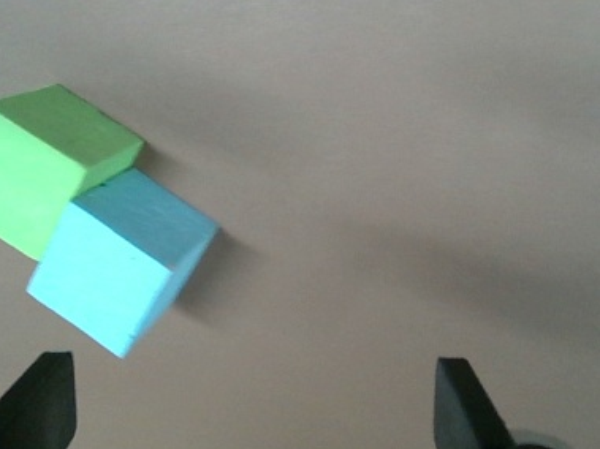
Sweeping across the picture rightward, which of the loose light blue block at column 124, row 263 or the green cube at column 29, row 168 gets touched first? The green cube
Could the gripper sweep through the whole right half of the photo and hit the loose light blue block at column 124, row 263? No
